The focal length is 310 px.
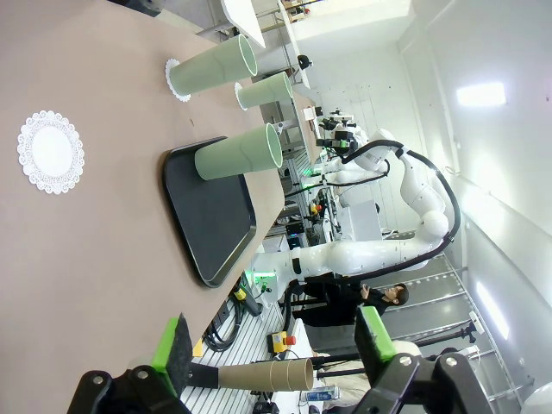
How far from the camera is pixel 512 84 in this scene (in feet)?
6.585

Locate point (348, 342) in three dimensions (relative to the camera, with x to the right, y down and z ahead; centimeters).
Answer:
(94.9, 168.2, 365.6)

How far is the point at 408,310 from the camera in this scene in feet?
12.442

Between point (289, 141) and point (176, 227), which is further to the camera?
point (289, 141)

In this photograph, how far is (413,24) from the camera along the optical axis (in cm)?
353.7

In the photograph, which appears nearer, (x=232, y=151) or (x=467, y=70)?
(x=232, y=151)

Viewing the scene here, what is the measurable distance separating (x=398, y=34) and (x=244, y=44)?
451.4 cm

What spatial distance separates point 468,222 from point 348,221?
6.993 feet

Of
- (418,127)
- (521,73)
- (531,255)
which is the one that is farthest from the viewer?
(418,127)

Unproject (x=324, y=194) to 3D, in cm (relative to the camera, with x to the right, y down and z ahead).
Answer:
(48.4, -14.8, 291.5)

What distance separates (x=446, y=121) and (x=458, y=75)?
30.64 inches

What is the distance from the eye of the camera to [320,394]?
1126mm

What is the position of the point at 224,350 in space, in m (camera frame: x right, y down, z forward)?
(-0.136, 0.393, 0.811)

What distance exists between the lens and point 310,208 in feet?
8.449

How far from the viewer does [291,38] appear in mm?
3254

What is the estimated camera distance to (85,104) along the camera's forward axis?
34.2 cm

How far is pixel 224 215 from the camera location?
2.242ft

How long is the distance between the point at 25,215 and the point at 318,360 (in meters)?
0.754

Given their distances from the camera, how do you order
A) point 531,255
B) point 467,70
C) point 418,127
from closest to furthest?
point 531,255 < point 467,70 < point 418,127

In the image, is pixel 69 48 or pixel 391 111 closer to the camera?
pixel 69 48

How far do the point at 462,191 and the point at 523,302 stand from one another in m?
1.741

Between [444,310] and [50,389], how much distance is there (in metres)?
4.295

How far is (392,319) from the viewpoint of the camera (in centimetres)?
374.1
